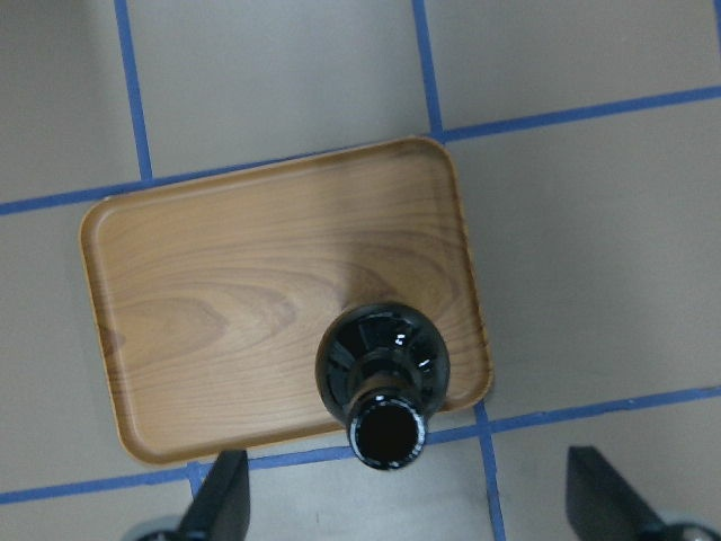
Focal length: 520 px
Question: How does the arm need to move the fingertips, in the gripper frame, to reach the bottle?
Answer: left 0.3 cm, up 0.0 cm, forward 10.9 cm

